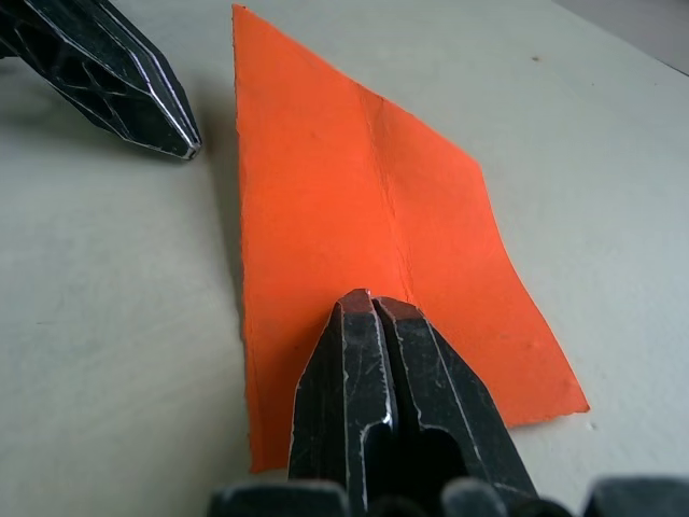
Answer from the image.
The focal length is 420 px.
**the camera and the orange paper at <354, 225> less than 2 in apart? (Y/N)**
N

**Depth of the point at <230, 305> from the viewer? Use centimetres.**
9.2 cm

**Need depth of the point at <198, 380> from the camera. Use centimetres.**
8.2 cm

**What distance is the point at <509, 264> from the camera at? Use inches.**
4.6 in

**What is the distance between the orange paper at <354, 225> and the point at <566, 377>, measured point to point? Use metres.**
0.063 m

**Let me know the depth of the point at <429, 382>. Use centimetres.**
6.2 cm

